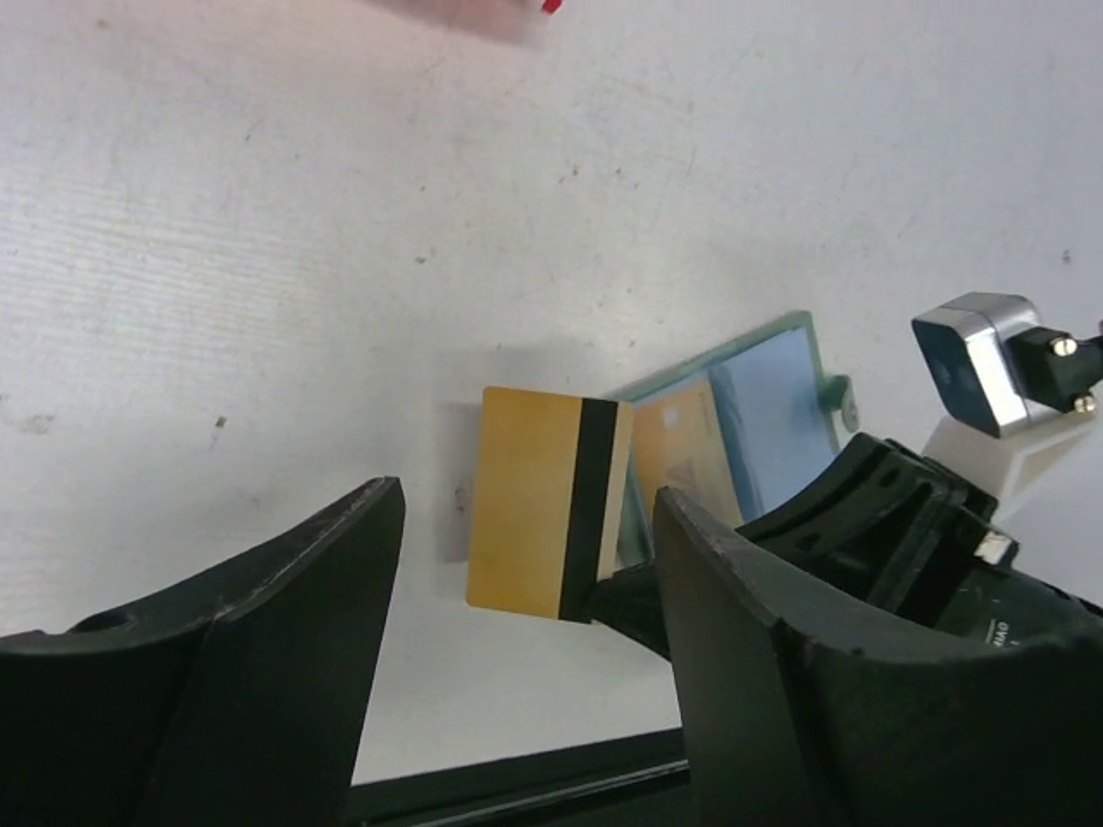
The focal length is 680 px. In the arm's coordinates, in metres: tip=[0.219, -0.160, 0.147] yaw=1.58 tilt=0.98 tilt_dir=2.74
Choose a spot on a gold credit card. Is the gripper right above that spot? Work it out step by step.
Gold credit card: pixel (554, 452)
Going straight down, the gripper lands at: (365, 457)
Offset right in the image ≈ 0.050 m
Offset up in the image ≈ 0.005 m
Image right, in the arm's axes = (cos(yaw), sin(yaw)) = (cos(1.58), sin(1.58)) = (-0.009, 1.000)
Image up, in the arm's axes = (-sin(yaw), cos(yaw)) = (-1.000, -0.009)
Move = offset right × image right + offset up × image up = 0.050 × (-0.009, 1.000) + 0.005 × (-1.000, -0.009) = (-0.005, 0.050) m
Target = tip + move = (0.219, -0.160) + (-0.005, 0.050) = (0.214, -0.110) m
Length of the move = √((-0.005)² + 0.050²) = 0.050 m
Lined up (within 0.02 m)? 0.050 ≥ 0.02, so no
